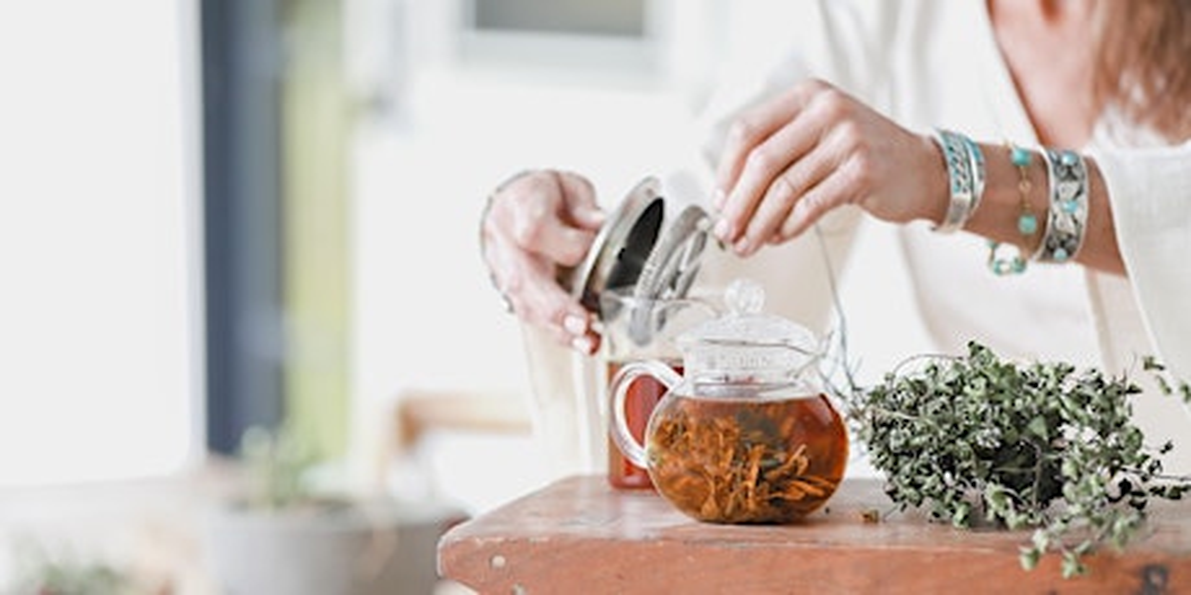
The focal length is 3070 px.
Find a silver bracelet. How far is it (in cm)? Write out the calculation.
Location: (1065, 205)
Endpoints: (1060, 259), (1070, 151)
Apparent size = √((1070 - 1060)² + (259 - 151)²) = 108 px
Physical size ≈ 6.7 cm
Distance from the camera = focal length · physical size / apparent size = 3070 · 6.7 / 108 = 190.5 cm
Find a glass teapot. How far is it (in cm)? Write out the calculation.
Location: (739, 420)
Endpoints: (702, 324), (778, 521)
Apparent size = √((778 - 702)² + (521 - 324)²) = 211 px
Physical size ≈ 11.3 cm
Distance from the camera = focal length · physical size / apparent size = 3070 · 11.3 / 211 = 164.4 cm
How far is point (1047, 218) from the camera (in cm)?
187.9
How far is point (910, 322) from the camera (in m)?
2.356
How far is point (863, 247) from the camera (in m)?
2.396
